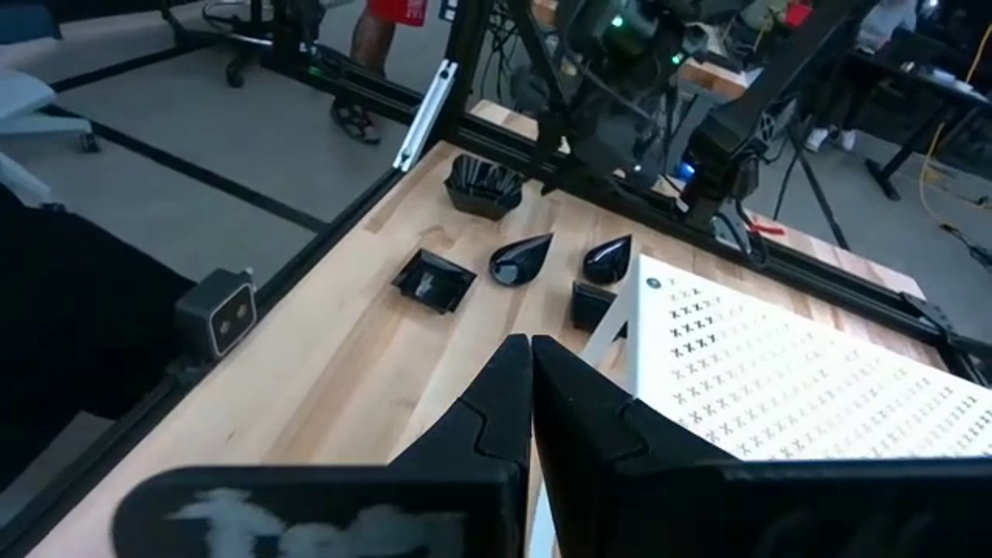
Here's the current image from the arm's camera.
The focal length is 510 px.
the dark mini plate at (431, 281) grasp width ... 60 mm
depth reading for the dark mini plate at (431, 281) ... 464 mm
